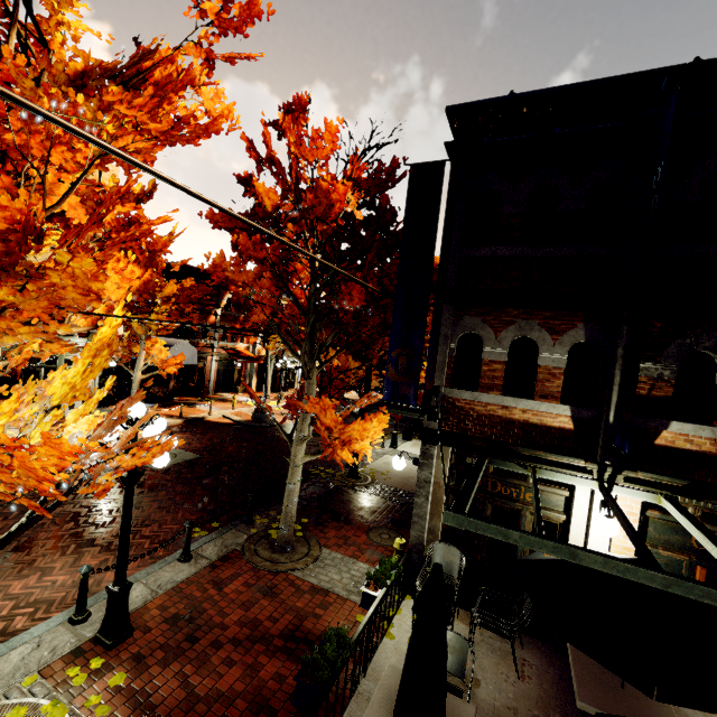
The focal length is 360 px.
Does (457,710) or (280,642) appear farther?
(280,642)

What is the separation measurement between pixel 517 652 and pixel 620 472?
3.61 m

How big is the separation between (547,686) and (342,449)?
4.85 m

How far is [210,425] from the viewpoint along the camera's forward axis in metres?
19.6

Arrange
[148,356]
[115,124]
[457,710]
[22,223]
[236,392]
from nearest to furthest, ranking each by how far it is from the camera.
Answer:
[22,223] → [457,710] → [115,124] → [148,356] → [236,392]

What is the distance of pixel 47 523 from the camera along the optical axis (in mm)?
8656

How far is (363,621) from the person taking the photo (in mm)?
5148

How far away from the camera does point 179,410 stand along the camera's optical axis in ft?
71.3

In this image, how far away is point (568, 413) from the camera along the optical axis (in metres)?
6.27

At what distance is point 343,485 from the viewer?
505 inches

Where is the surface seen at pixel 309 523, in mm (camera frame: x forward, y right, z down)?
(9883, -1343, 4555)

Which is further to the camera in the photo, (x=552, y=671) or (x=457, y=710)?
(x=552, y=671)

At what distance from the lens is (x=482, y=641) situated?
20.9 feet

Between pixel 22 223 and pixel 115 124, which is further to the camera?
pixel 115 124

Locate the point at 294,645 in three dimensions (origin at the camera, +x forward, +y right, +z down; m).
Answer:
(5.85, -1.05, 4.69)

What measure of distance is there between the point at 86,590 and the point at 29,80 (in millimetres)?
7062

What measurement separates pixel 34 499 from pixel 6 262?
32.5 feet

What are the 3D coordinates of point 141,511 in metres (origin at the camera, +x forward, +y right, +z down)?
(9.73, -5.89, 4.15)

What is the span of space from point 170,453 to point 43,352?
6.26m

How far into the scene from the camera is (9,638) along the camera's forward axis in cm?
554

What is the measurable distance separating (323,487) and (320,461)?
3324 millimetres

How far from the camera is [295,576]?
24.9 ft

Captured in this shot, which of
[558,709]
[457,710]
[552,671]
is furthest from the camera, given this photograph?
[552,671]
